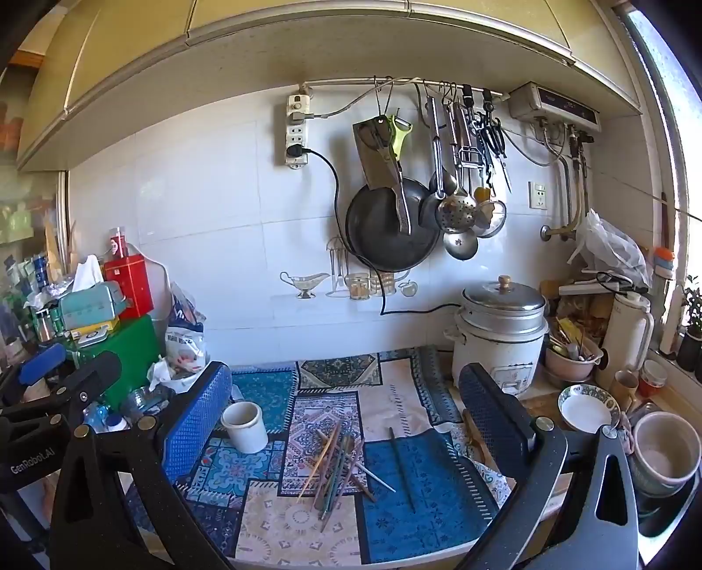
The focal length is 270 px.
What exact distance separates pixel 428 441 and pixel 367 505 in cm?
20.8

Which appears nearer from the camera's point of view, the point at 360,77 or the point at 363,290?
the point at 360,77

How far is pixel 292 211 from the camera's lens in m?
0.683

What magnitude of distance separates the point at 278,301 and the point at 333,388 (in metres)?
0.294

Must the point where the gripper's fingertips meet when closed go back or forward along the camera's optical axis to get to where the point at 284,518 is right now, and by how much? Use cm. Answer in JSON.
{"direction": "forward", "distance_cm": 21.6}

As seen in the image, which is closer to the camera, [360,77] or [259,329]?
[360,77]

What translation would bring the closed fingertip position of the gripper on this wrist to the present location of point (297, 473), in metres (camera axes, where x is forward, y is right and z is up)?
(0.327, -0.095, -0.338)

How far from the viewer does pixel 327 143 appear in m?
0.631

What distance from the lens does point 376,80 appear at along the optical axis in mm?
516

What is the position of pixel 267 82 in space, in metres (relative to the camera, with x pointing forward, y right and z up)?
(0.536, -0.197, 0.543)

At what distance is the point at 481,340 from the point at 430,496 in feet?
1.175

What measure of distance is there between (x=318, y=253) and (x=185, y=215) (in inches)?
16.33

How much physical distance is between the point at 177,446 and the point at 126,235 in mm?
935

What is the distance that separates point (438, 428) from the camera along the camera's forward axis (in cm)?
54.5

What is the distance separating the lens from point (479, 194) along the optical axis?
598mm

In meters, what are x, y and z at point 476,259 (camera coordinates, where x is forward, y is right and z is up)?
(0.724, 0.392, 0.088)

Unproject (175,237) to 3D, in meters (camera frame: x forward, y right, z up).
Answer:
(0.689, -0.500, 0.157)

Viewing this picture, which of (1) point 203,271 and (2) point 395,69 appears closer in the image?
(2) point 395,69

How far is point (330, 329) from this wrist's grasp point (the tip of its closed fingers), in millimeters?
652

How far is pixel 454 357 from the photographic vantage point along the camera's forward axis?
2.232 feet

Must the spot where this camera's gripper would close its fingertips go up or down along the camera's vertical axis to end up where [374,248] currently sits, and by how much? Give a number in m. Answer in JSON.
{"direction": "up", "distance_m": 0.136}

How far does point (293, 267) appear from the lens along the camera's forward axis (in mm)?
725

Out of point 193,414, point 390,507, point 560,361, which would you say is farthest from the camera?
point 560,361

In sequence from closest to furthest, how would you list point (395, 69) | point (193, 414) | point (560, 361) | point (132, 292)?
1. point (193, 414)
2. point (395, 69)
3. point (560, 361)
4. point (132, 292)

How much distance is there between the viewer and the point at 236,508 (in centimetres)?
35.4

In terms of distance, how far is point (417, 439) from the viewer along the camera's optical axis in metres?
0.525

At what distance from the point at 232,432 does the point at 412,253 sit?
58.8 cm
